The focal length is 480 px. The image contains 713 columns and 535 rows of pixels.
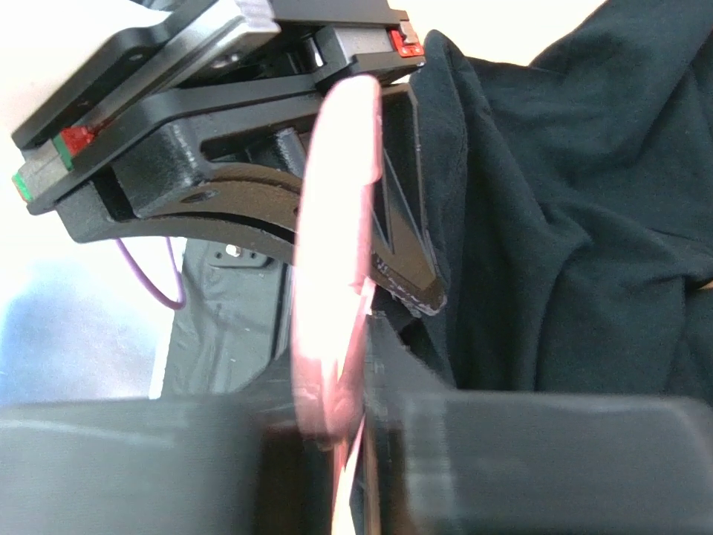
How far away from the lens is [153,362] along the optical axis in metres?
0.46

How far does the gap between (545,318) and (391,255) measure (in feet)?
0.39

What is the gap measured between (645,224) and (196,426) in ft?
0.93

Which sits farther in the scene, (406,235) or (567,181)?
(567,181)

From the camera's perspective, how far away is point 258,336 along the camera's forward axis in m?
0.41

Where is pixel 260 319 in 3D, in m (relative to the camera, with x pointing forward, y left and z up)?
(0.412, 0.083, -0.044)

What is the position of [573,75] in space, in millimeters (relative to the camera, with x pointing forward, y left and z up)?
(313, -143, 126)

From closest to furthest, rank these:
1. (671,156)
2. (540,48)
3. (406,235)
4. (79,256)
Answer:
1. (406,235)
2. (671,156)
3. (540,48)
4. (79,256)

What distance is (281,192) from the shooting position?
0.361 ft

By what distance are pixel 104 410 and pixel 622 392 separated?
9.15 inches

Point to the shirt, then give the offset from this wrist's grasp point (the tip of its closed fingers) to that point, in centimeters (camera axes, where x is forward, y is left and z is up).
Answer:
(579,245), offset (9.0, -11.3, 2.8)

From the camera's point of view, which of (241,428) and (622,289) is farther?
(622,289)

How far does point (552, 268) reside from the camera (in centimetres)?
23.2

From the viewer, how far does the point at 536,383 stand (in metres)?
0.23

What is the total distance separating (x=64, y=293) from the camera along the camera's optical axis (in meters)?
0.55

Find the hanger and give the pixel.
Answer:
[339,224]

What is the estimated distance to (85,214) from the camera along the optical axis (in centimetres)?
10.4

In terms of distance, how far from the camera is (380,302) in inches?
6.75

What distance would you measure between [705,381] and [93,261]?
55.7 cm
